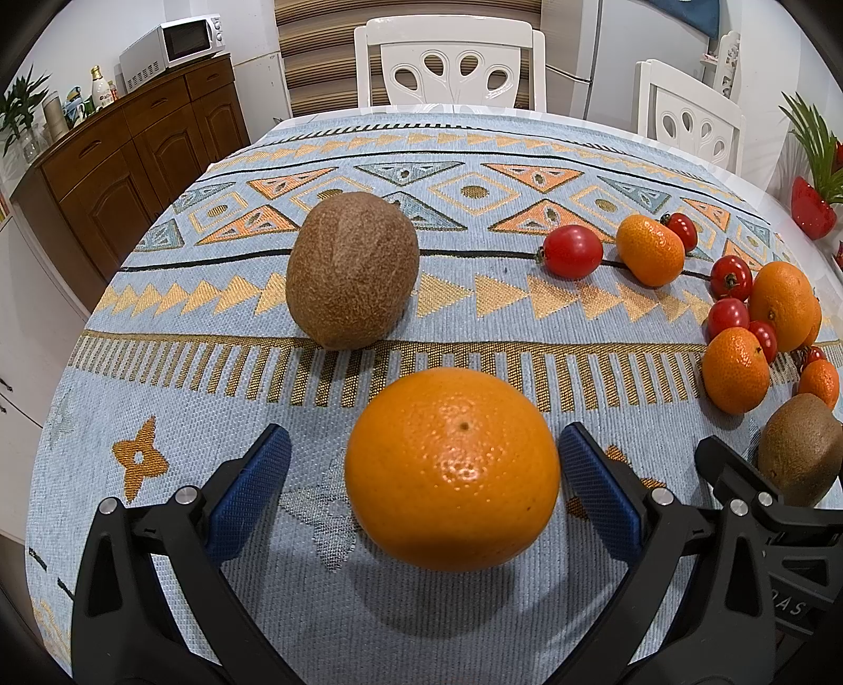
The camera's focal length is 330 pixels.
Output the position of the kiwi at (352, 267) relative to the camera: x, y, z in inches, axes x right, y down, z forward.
(-0.9, -0.9, 3.9)
